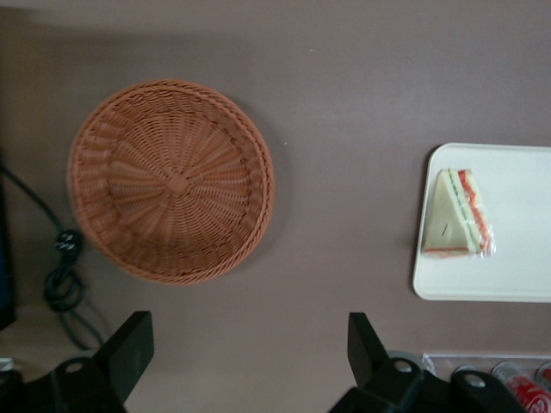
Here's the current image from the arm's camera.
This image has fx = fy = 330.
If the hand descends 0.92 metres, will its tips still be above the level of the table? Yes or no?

No

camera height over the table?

0.531 metres

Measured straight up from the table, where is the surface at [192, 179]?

0.016 metres

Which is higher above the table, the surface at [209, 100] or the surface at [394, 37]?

The surface at [209, 100]

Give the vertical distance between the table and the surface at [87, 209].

0.047 metres

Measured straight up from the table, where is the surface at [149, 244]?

0.018 metres

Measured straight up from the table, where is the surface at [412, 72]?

0.000 metres

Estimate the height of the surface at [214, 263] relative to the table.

0.046 metres

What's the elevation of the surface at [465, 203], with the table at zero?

0.041 metres

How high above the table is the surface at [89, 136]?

0.047 metres

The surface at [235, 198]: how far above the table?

0.016 metres

